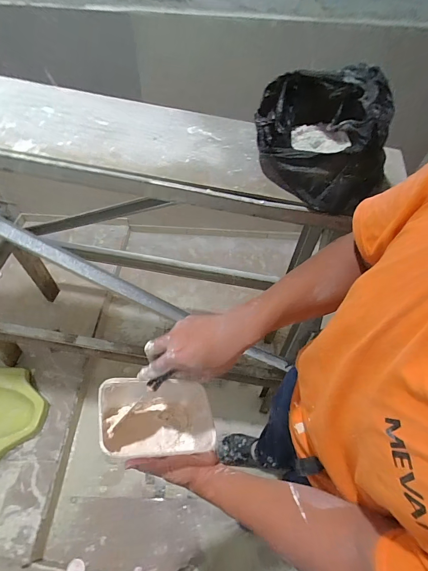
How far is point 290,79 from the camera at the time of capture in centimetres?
57.3

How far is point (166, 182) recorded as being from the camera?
1.871 feet

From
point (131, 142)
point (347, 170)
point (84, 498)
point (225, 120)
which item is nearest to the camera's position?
point (347, 170)

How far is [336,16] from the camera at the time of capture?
1260 mm

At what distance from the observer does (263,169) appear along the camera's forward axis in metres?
0.59

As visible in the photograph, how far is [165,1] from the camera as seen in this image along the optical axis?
3.915 ft

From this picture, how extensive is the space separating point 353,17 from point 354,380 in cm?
151.9

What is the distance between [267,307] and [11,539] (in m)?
1.24

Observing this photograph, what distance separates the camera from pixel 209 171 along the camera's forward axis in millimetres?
588

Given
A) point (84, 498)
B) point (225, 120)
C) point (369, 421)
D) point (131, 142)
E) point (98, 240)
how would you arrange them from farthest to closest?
point (98, 240), point (84, 498), point (225, 120), point (131, 142), point (369, 421)

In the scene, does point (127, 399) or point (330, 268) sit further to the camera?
point (127, 399)

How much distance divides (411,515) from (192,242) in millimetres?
1713

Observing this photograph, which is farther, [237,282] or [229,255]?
[229,255]

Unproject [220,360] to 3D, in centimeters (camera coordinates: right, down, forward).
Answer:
(0.8, 9.6, 42.4)

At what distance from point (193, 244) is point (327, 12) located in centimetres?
116.0

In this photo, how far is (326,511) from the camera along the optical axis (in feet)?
1.31

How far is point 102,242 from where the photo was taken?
1827mm

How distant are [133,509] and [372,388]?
3.990 ft

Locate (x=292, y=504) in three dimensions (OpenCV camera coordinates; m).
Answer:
(0.100, 0.281, 0.422)

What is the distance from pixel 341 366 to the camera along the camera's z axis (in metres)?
0.38

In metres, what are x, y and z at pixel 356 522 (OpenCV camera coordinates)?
(0.164, 0.272, 0.377)

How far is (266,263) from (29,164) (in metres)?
1.49

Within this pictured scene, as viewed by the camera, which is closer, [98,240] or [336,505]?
[336,505]
